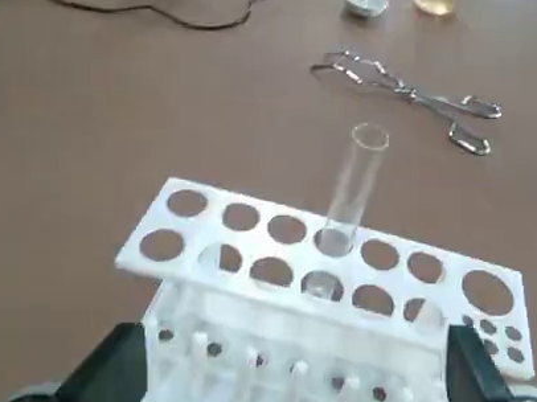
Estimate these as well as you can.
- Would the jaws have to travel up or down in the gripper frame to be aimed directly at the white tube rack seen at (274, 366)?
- down
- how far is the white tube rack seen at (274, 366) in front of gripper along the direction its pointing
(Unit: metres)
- approximately 0.138 metres
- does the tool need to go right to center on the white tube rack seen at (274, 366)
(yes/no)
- no
